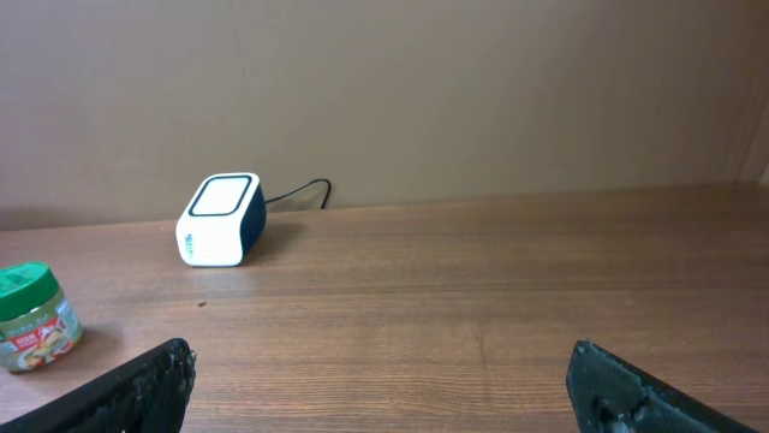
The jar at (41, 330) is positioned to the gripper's left.
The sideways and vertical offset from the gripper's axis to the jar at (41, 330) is 315 mm to the left and 173 mm down.
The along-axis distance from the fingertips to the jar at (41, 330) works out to 206 mm.
